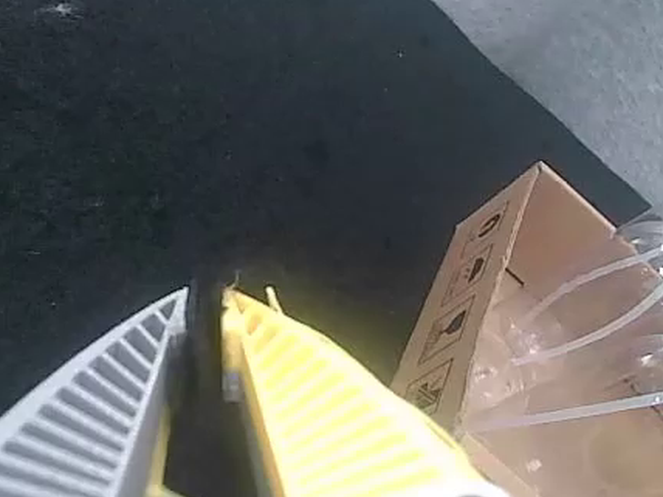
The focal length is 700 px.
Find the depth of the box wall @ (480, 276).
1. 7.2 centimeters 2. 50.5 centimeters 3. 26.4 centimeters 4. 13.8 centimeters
3
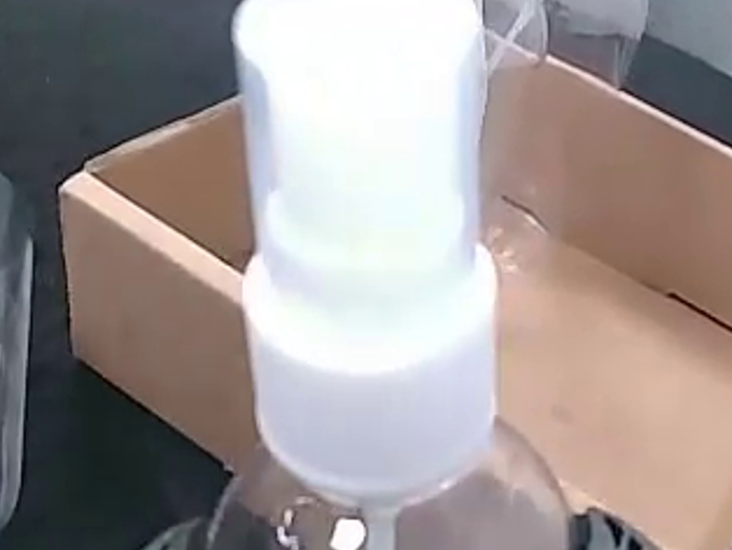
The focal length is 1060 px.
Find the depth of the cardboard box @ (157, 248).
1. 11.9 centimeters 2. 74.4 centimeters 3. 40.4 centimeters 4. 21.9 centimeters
4
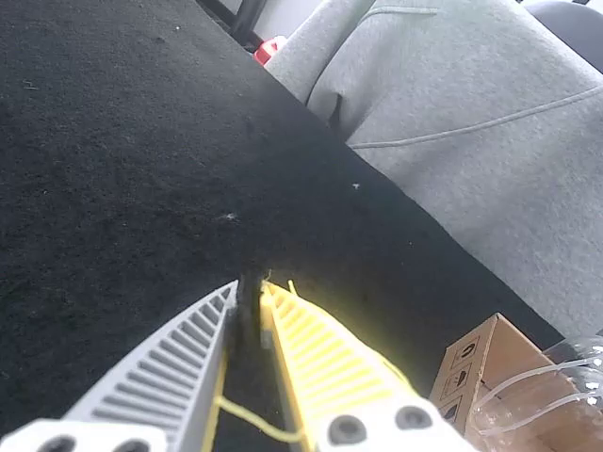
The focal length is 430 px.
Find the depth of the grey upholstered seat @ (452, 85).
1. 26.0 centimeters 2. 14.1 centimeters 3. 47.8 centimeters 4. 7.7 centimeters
3
